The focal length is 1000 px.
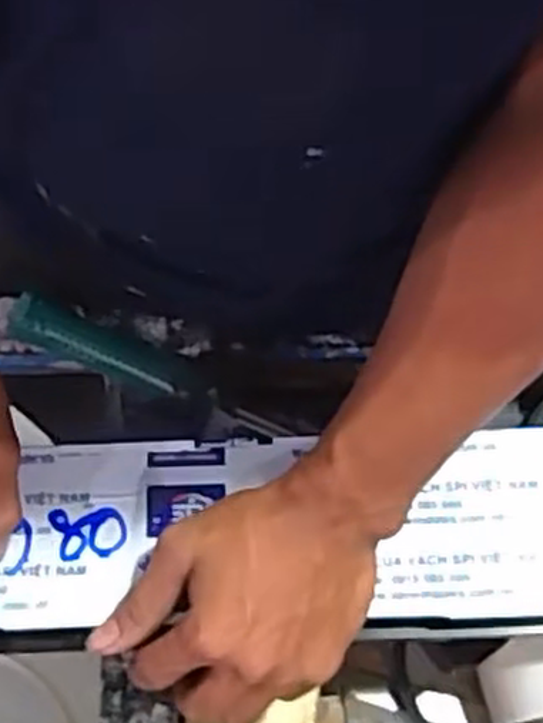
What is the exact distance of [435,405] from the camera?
443 millimetres

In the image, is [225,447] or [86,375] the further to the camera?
[86,375]

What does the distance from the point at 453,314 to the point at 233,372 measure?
26.8cm

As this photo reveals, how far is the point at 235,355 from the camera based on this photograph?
2.097ft

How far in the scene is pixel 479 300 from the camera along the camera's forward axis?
1.285ft

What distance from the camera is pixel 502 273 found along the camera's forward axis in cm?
37.9

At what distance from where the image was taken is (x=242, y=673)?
1.560 feet

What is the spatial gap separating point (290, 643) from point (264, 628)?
1.7 centimetres

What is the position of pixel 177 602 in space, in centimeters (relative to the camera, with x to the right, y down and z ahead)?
(-4.8, 12.3, 51.0)

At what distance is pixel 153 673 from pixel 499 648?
8.88 inches

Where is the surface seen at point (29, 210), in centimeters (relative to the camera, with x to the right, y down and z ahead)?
(-13.8, -8.6, 56.8)

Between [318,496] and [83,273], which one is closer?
[318,496]

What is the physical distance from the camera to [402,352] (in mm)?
431

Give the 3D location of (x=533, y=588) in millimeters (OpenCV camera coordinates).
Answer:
(141, 122, 540)

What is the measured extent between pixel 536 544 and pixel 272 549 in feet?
0.51

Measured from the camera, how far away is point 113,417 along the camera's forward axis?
624 millimetres

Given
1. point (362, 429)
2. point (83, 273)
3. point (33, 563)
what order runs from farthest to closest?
point (83, 273) > point (33, 563) > point (362, 429)

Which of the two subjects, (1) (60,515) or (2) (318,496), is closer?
(2) (318,496)

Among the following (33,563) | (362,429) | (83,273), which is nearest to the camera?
(362,429)

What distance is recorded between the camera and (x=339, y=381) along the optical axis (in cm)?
67.0

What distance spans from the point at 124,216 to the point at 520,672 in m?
0.36

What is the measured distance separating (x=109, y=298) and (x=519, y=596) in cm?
29.9

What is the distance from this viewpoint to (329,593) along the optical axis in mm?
500
